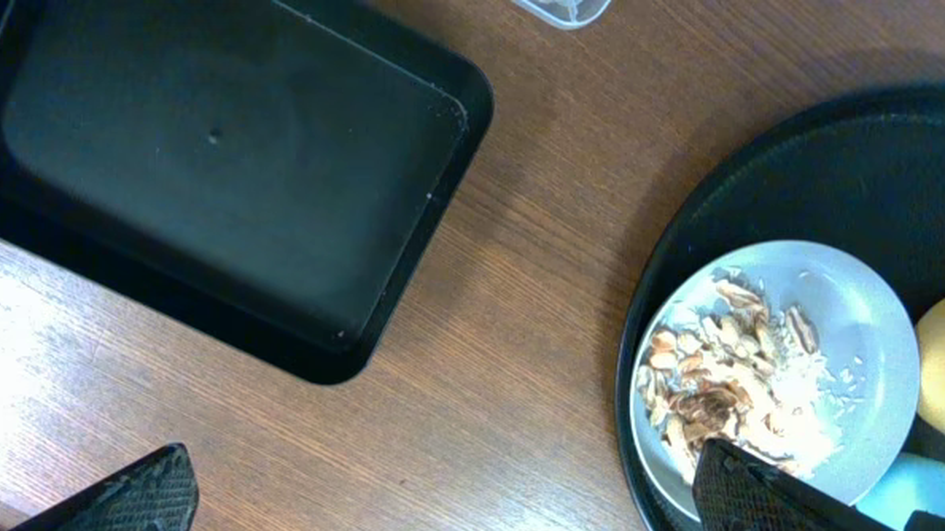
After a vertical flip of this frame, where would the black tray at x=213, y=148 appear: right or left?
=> Left.
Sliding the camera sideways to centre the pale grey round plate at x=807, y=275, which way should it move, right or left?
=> Right.
